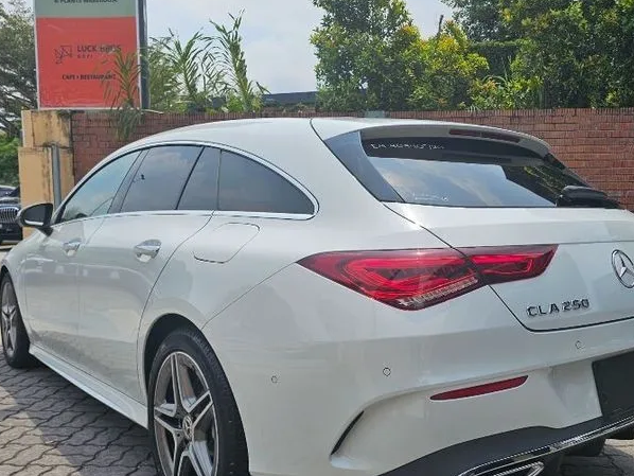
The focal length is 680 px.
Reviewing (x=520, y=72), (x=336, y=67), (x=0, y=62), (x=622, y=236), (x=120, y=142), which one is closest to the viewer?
(x=622, y=236)

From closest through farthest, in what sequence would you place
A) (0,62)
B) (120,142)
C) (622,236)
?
(622,236) → (120,142) → (0,62)

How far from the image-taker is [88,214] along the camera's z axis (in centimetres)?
388

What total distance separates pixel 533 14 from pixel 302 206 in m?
8.91

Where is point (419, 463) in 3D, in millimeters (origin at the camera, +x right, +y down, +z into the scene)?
(294, 648, 1895)

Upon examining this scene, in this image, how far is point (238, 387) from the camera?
223 cm

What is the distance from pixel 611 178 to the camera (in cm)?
736

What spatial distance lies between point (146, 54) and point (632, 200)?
618 cm

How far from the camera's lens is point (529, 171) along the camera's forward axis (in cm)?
274

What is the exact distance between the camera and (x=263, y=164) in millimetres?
2650

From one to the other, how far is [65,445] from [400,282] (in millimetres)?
2361

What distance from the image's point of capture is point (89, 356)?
11.6 feet

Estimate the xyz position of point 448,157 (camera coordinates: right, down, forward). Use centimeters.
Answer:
(51, -31, 259)

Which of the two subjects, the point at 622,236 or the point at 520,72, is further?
the point at 520,72

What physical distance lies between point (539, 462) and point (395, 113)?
5414 mm

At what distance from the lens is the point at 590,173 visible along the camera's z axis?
24.2 ft

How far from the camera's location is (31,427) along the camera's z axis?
3.77 m

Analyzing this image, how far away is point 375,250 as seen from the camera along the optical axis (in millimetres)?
2017

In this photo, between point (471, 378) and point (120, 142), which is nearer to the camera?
point (471, 378)

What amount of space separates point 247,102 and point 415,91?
26.3ft

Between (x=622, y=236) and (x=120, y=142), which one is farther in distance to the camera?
(x=120, y=142)

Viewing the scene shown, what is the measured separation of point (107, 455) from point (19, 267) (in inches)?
73.7

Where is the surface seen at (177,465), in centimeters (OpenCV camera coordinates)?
(-54, 89, 263)
